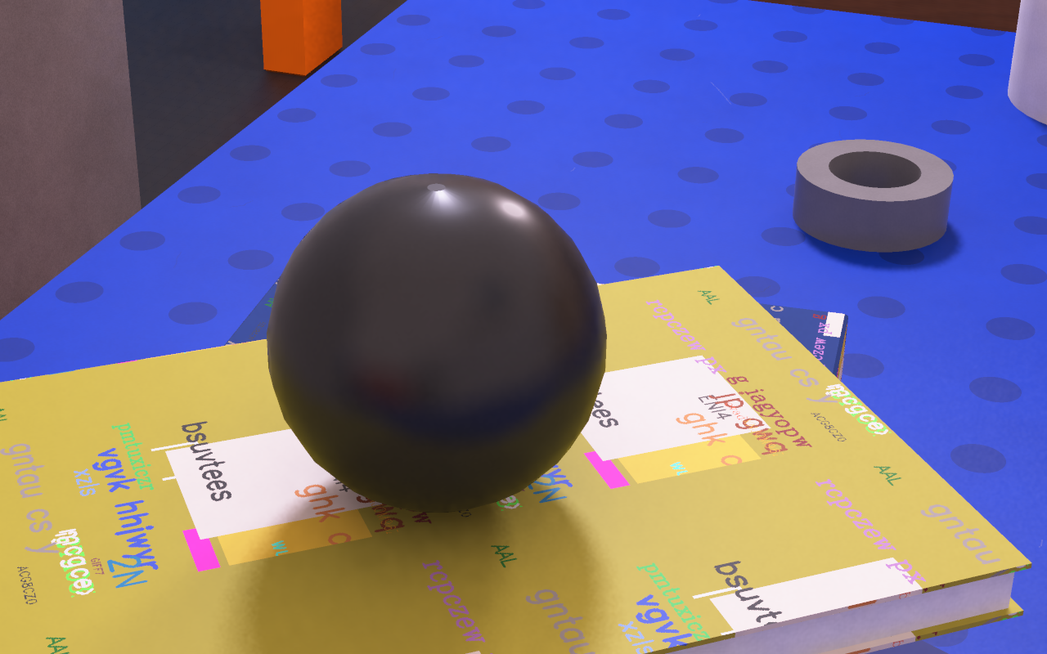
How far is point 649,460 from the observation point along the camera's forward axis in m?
0.335

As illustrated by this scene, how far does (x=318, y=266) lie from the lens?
0.971ft

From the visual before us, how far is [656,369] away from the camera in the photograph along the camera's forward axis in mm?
365

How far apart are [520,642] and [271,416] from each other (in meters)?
0.081

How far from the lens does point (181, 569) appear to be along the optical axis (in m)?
0.304

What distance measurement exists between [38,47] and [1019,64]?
0.477 m

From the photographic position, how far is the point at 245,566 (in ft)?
1.001

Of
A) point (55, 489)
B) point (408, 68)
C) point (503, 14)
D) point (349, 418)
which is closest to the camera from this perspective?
point (349, 418)

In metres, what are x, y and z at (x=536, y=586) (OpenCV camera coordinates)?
(0.002, 0.042, 0.302)

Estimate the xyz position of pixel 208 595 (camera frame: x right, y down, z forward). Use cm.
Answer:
(-5.0, 4.3, 29.8)

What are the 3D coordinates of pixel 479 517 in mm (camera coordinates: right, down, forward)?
(-7, 32, 319)

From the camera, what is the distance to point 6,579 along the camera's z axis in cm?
30.1

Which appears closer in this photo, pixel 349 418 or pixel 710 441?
pixel 349 418

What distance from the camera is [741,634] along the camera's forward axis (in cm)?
29.3

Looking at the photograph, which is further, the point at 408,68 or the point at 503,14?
the point at 503,14

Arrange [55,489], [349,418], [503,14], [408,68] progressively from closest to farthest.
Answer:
[349,418], [55,489], [408,68], [503,14]

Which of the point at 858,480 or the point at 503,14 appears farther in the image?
the point at 503,14

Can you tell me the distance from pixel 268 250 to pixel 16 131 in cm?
34.5

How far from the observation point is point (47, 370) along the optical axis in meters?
0.558

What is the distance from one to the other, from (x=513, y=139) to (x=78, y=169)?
353mm

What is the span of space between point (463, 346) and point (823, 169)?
1.270 feet

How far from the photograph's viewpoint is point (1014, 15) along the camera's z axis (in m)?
1.144

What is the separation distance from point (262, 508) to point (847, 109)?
482 millimetres
